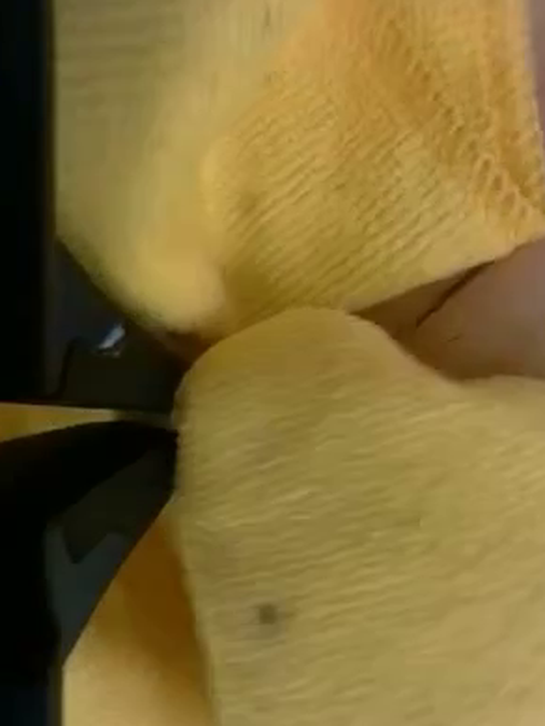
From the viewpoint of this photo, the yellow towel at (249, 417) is 8.9cm away.
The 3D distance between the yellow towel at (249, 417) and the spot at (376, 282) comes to 2.9cm.
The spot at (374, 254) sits 9.5cm from the camera.
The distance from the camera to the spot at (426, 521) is 8.3cm.
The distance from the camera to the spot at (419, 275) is 9.5cm.
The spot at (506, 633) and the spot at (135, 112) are 8.7cm apart.
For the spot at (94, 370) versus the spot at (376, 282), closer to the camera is the spot at (94, 370).
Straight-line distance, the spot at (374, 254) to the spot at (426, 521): 4.1cm.
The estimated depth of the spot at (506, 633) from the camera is 7.9cm.
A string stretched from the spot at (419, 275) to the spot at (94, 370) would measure 5.3cm.
